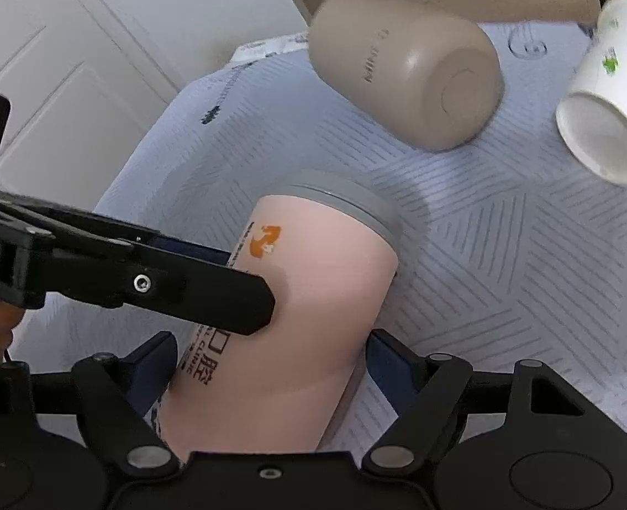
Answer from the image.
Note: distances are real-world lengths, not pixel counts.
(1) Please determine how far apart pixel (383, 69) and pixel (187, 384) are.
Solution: 162mm
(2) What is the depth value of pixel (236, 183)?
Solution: 288mm
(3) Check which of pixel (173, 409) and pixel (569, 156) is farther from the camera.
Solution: pixel (569, 156)
